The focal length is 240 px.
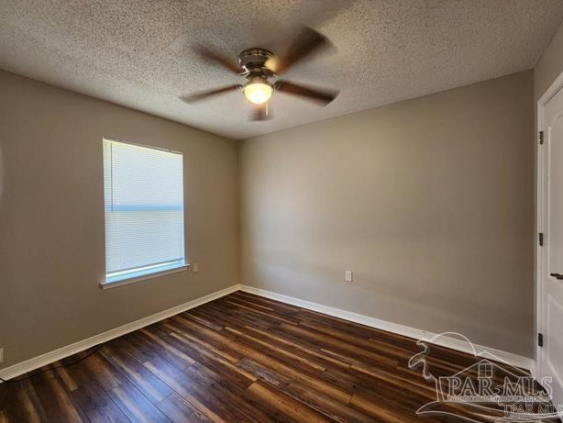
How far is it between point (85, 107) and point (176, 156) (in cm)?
102

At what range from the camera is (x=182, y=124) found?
3138mm

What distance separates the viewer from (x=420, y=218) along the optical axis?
243 cm

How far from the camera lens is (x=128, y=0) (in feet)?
4.14

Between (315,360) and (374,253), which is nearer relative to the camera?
(315,360)

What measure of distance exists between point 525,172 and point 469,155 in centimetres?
41

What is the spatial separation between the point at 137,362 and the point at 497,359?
3.07m

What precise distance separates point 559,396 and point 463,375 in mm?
518

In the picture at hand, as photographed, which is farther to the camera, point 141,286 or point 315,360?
point 141,286

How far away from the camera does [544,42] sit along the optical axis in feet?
5.37

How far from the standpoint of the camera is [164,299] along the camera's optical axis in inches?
116

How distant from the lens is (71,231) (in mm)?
2210

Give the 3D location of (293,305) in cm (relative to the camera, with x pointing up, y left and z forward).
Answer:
(-129, -17, 331)

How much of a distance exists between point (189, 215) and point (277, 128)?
1.70 meters

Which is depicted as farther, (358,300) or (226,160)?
(226,160)

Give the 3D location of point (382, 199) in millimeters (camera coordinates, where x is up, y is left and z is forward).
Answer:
(128, -1098, 2633)

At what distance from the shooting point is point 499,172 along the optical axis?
6.78 feet

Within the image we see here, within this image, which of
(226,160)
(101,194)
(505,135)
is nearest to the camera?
(505,135)

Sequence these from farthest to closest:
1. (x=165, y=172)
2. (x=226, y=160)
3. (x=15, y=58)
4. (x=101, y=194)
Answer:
1. (x=226, y=160)
2. (x=165, y=172)
3. (x=101, y=194)
4. (x=15, y=58)

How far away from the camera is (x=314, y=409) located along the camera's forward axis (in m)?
1.57

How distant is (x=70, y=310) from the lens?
2200mm

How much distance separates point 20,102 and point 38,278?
1.45 metres

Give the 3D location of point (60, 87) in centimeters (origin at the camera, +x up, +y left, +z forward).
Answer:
(110, 198, 214)
